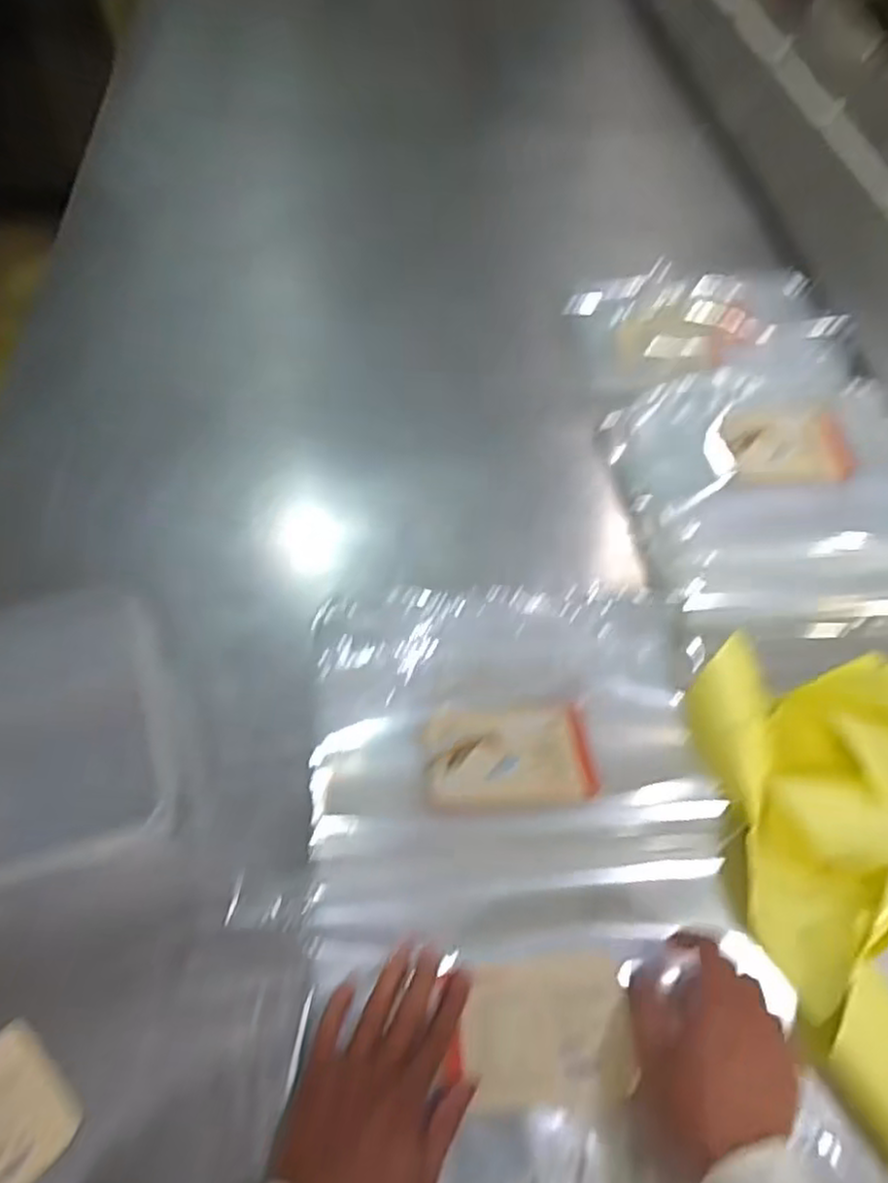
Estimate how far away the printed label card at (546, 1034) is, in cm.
49.2
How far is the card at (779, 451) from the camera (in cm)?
76.3
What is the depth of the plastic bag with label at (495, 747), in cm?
59.9
